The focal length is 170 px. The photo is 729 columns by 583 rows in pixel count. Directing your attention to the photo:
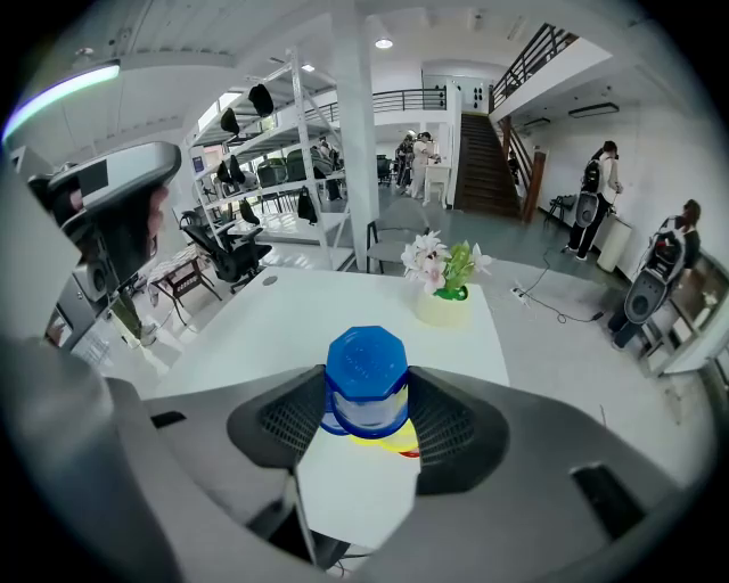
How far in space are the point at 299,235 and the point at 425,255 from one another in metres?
1.35

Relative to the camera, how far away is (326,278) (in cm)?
56.9

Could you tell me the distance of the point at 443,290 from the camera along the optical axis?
37.7 cm

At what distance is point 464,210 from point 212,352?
144.66 inches

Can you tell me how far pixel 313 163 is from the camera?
113.5 centimetres

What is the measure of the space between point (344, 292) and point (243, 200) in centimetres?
162.7

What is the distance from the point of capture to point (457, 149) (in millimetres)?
2244

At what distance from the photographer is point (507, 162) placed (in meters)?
2.69

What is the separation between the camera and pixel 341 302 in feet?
1.55

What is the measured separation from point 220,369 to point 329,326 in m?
0.29

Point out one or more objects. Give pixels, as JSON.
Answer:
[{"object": "held cup", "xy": [367, 371]}, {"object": "yellow cup", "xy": [393, 436]}]

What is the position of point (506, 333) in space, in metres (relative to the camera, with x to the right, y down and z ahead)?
(1.126, 0.383, 1.147)

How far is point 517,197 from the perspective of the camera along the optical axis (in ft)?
8.37

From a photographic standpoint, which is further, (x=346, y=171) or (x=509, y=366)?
(x=346, y=171)

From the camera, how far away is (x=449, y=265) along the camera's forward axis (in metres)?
0.35

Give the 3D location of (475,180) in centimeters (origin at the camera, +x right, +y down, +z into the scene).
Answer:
(223.8, -217.5, 288.7)

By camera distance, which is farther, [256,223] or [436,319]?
[256,223]

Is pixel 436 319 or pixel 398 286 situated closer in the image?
pixel 436 319
